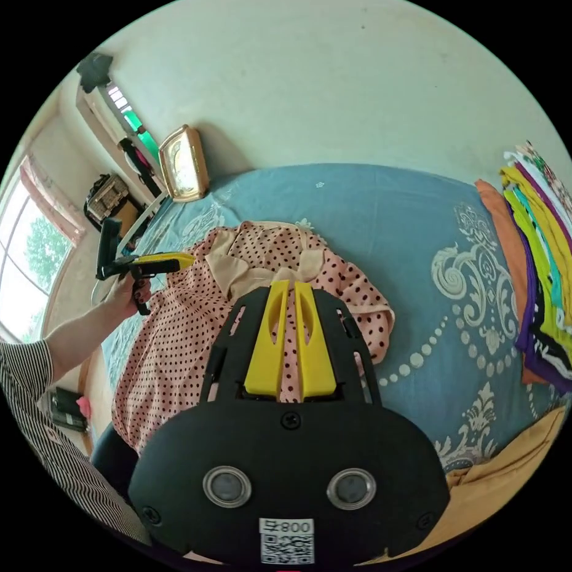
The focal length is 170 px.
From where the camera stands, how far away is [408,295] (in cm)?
21.5

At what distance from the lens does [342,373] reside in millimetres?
63

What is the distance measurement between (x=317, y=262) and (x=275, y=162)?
52.2 centimetres

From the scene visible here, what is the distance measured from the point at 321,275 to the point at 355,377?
0.645 feet

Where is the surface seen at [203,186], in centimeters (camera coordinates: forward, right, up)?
(64.1, -36.5, 44.0)

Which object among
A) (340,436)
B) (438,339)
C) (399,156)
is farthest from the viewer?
(399,156)

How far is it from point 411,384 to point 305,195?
1.451 ft

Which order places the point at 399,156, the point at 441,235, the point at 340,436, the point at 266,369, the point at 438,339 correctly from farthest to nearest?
the point at 399,156 → the point at 441,235 → the point at 438,339 → the point at 266,369 → the point at 340,436

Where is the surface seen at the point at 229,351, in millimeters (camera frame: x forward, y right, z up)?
(72, -26, -29)

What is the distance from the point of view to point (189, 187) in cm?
69.5

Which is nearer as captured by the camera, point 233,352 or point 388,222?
point 233,352

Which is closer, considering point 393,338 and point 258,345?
point 258,345

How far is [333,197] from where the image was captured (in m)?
0.363

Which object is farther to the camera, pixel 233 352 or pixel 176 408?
pixel 176 408

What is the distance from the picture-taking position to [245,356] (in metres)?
0.070

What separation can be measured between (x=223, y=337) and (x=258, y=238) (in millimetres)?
328

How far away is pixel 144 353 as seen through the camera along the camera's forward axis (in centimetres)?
34.0

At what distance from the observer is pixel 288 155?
19.92 inches

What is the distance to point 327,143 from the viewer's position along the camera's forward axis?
0.408 meters

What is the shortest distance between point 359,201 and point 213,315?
38.7cm

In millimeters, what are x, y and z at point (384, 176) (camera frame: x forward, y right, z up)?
(341, 247, 277)

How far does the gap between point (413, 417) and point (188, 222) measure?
826mm

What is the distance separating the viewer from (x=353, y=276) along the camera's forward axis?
0.763ft
